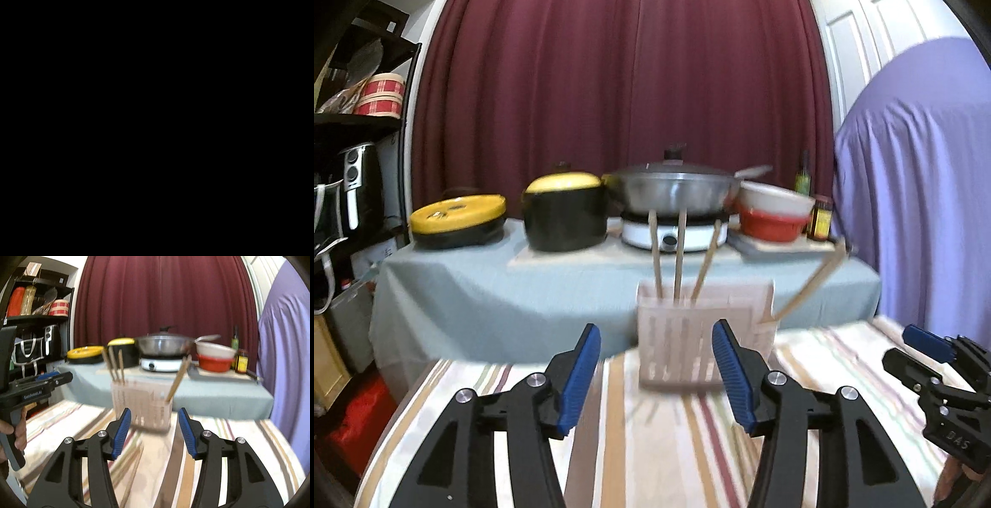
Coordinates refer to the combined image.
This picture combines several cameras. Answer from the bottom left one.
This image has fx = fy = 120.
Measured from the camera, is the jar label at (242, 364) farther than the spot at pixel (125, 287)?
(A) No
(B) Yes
A
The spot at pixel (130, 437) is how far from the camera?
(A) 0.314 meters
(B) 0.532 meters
A
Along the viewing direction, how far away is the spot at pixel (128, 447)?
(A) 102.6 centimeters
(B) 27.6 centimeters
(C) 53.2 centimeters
B
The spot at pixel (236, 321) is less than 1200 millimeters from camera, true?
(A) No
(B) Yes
B
